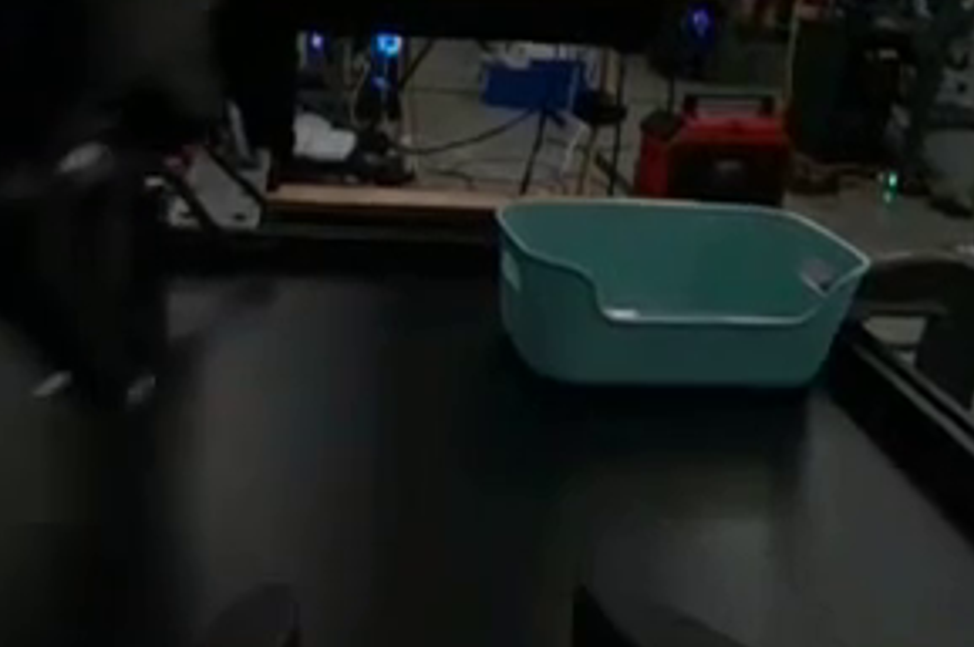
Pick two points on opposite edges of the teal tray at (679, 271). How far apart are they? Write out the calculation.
True size ≈ 14.9 cm
Edges: (504, 288), (851, 300)
Apparent size = √((851 − 504)² + (300 − 288)²) = 347 px
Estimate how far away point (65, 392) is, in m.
0.460
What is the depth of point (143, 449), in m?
0.422
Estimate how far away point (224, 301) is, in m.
0.564
